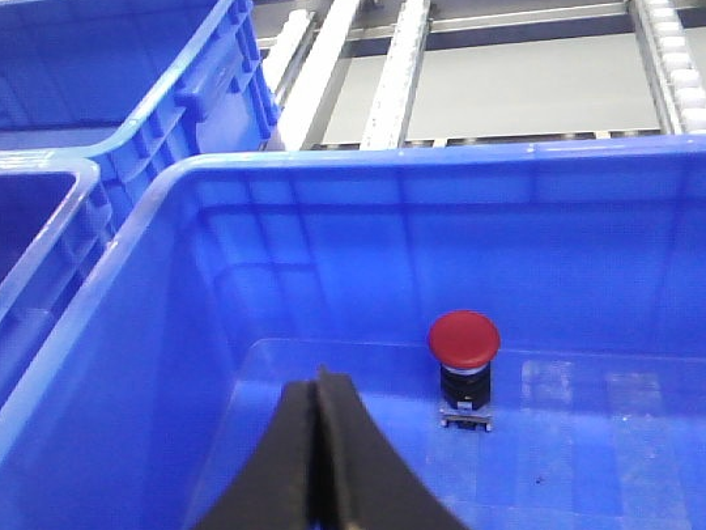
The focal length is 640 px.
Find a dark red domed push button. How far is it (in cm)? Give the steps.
Pixel: (464, 340)
Edge pixels: (440, 367), (497, 351)
Size in the image = √((497 - 440)² + (367 - 351)²) = 59 px
Real size ≈ 3.2 cm
Depth = focal length × real size / size in the image = 640 × 3.2 / 59 = 34.7 cm
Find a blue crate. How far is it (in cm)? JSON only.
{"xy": [136, 79], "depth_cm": 74.8}
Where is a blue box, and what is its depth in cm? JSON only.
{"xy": [0, 236], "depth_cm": 47.9}
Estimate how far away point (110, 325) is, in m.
0.324
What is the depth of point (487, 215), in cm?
35.9
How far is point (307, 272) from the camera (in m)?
0.426
